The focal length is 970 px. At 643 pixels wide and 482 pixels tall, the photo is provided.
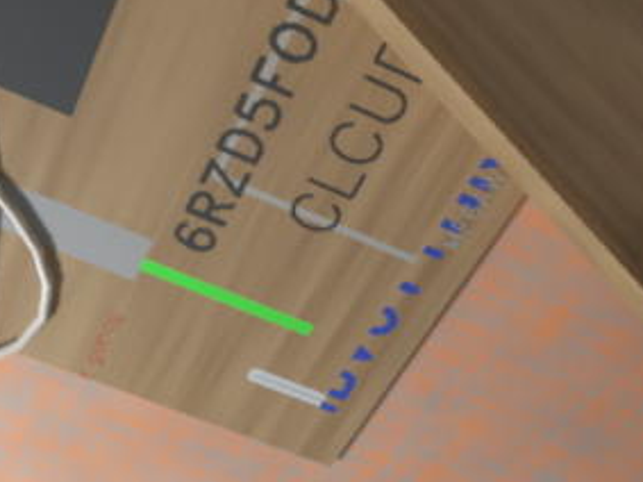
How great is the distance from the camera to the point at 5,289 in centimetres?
28.9

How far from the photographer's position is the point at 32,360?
307 millimetres

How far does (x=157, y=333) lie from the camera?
29.9cm

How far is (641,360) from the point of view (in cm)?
31.4

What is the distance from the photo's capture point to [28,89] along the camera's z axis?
0.256 meters

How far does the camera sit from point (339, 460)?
333 millimetres

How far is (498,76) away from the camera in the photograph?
0.842 ft

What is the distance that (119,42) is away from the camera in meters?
0.250
